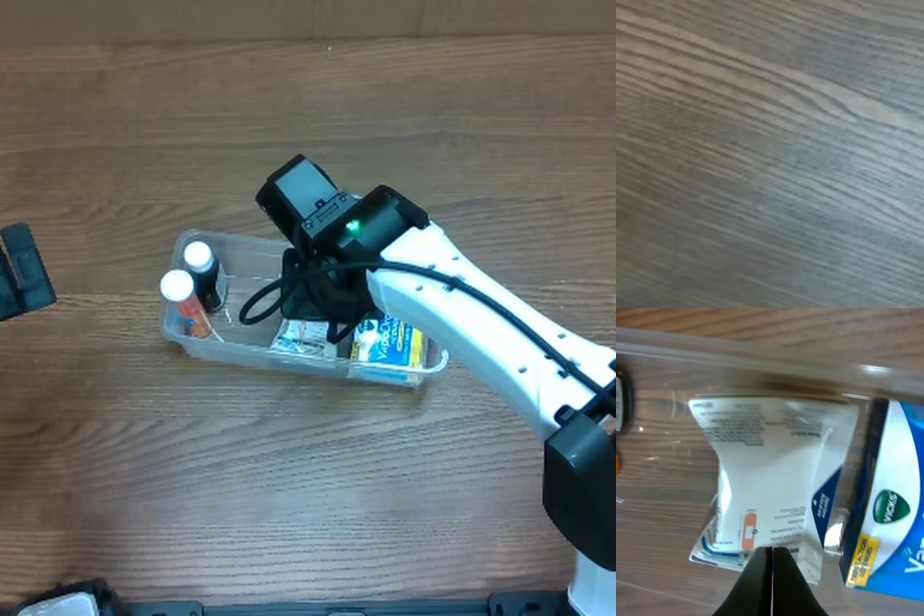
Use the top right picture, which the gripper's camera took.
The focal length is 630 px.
measured depth of the point at (746, 303):
349 millimeters
measured depth of the point at (815, 243):
352 millimeters
measured depth of the point at (840, 2):
360 millimeters
measured depth of the point at (657, 201):
352 millimeters
measured depth of the point at (830, 176):
354 millimeters
measured depth of the point at (813, 270):
351 millimeters
